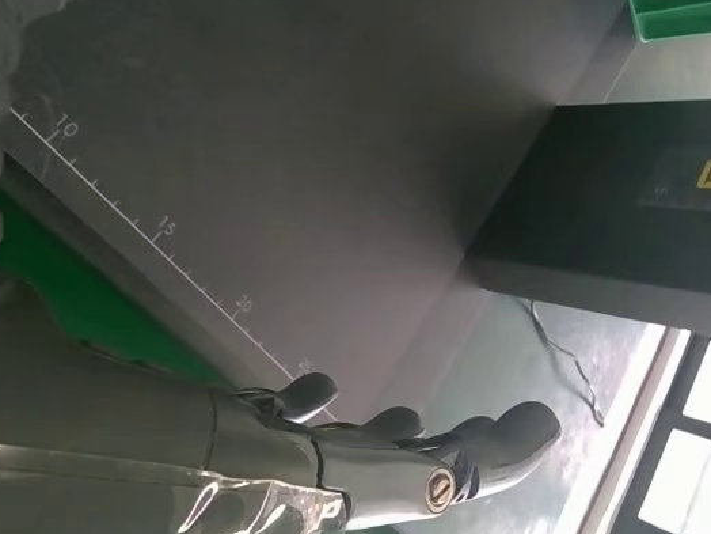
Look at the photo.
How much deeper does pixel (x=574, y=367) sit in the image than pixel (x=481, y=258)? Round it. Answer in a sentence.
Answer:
In this image, pixel (x=574, y=367) is behind pixel (x=481, y=258) by roughly 27 centimeters.
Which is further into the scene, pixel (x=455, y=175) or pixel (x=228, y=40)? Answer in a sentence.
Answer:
Out of pixel (x=455, y=175) and pixel (x=228, y=40), the one further from the camera is pixel (x=455, y=175).
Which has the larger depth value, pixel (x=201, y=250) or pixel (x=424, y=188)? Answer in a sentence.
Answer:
Between pixel (x=201, y=250) and pixel (x=424, y=188), the more distant from the lens is pixel (x=424, y=188).
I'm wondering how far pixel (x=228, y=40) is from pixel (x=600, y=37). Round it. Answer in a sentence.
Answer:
As the crow flies, pixel (x=600, y=37) to pixel (x=228, y=40) is 39 centimeters.
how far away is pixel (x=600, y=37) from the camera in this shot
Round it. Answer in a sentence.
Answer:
Measured from the camera, pixel (x=600, y=37) is 53 centimeters away.
